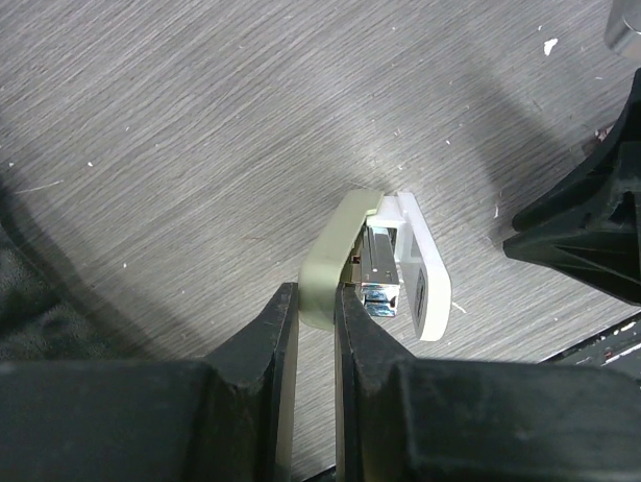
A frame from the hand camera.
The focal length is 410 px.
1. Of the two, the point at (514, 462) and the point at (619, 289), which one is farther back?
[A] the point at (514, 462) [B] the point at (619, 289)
[B] the point at (619, 289)
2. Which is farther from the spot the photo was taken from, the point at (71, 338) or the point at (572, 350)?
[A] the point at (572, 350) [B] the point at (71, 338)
[A] the point at (572, 350)
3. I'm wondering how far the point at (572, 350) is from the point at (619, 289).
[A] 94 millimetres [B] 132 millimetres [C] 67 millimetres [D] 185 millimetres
[A] 94 millimetres
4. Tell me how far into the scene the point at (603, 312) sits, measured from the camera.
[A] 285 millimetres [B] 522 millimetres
[A] 285 millimetres
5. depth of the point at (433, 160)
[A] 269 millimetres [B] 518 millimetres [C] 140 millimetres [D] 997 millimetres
[A] 269 millimetres
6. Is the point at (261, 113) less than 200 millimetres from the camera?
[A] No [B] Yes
[A] No
